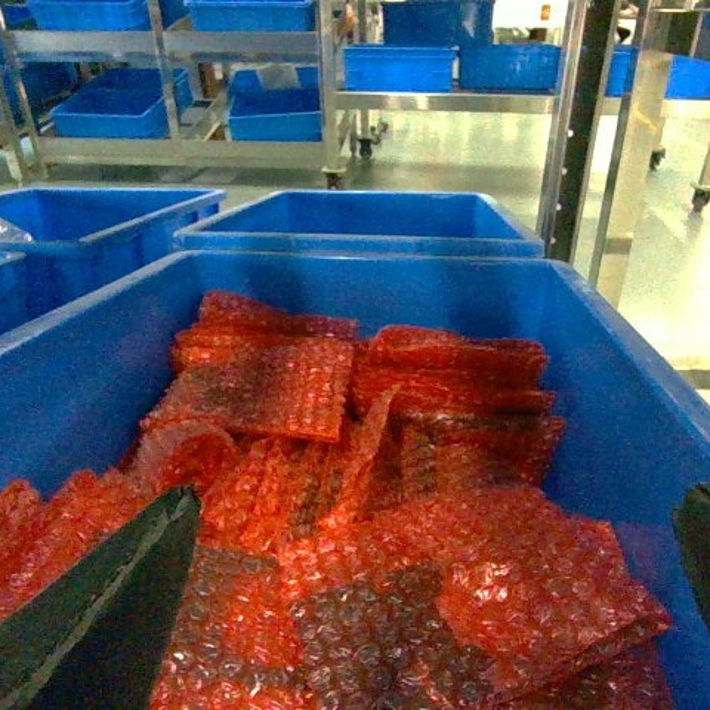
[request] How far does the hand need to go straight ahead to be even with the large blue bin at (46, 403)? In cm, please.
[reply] Approx. 20.0 cm
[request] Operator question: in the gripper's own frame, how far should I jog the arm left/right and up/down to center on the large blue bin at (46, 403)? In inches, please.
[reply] 7.9 in to the left, 4.5 in down
